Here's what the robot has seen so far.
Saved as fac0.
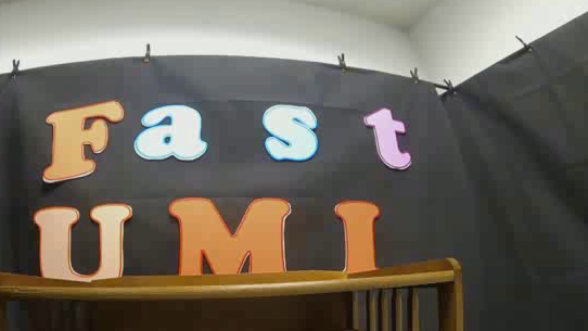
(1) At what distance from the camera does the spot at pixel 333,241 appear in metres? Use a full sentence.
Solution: The image puts the spot at pixel 333,241 at a depth of 1.21 metres.
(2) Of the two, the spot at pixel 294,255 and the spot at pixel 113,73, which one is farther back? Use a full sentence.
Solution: Between the spot at pixel 294,255 and the spot at pixel 113,73, the one lying at greater depth is the spot at pixel 113,73.
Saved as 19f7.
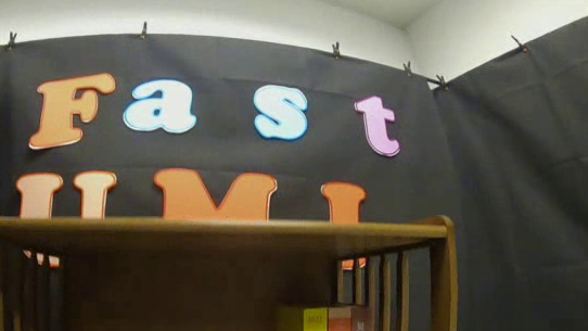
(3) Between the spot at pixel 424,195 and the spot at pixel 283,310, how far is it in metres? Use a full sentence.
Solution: Between the spot at pixel 283,310 and the spot at pixel 424,195, the distance is 1.03 metres.
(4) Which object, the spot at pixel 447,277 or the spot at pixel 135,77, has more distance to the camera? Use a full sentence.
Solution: Of the spot at pixel 447,277 and the spot at pixel 135,77, the more distant from the viewpoint is the spot at pixel 135,77.
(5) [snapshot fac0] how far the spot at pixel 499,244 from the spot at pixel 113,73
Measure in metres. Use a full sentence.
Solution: The direct distance between the spot at pixel 499,244 and the spot at pixel 113,73 works out to 1.83 metres.
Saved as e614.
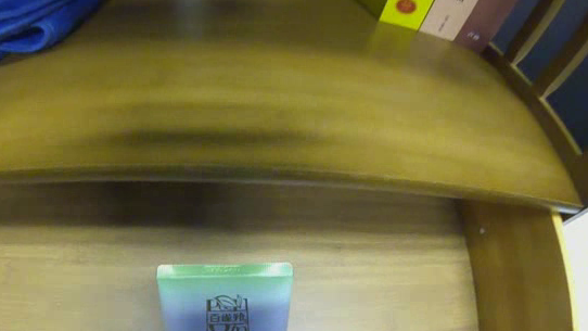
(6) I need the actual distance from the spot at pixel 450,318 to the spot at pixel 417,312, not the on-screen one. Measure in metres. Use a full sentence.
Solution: Going straight from the spot at pixel 450,318 to the spot at pixel 417,312 covers 0.03 metres.
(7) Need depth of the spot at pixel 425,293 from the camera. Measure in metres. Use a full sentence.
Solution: The distance from the camera to the spot at pixel 425,293 is 0.22 metres.
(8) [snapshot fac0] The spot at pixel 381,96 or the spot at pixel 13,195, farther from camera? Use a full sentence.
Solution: Of the spot at pixel 381,96 and the spot at pixel 13,195, the one farther from the camera is the spot at pixel 381,96.
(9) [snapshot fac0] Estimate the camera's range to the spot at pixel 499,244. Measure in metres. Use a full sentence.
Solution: The estimated depth of the spot at pixel 499,244 from the camera is 1.33 metres.
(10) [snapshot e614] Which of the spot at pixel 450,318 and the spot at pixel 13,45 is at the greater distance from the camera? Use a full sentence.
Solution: As for the spot at pixel 450,318 and the spot at pixel 13,45, the farther away is the spot at pixel 450,318.
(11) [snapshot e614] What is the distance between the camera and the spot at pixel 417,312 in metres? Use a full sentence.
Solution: The z-distance from the camera to the spot at pixel 417,312 is 0.21 metres.
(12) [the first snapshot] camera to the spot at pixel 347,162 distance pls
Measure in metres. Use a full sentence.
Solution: The distance from the camera to the spot at pixel 347,162 is 1.40 metres.
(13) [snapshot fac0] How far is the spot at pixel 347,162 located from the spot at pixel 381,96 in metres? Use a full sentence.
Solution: The spot at pixel 381,96 lies at a distance from the spot at pixel 347,162 of about 0.50 metres.
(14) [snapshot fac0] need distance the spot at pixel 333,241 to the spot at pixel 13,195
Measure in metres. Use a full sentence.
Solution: The spot at pixel 333,241 and the spot at pixel 13,195 sit about 1.18 metres from each other.
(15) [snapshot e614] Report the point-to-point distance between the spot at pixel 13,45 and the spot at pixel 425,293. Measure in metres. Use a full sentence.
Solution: The straight-line distance between the spot at pixel 13,45 and the spot at pixel 425,293 is 0.32 metres.
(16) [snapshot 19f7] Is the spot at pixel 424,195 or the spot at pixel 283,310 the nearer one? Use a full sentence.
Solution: From the camera's viewpoint, the closer of the spot at pixel 424,195 and the spot at pixel 283,310 is the spot at pixel 283,310.
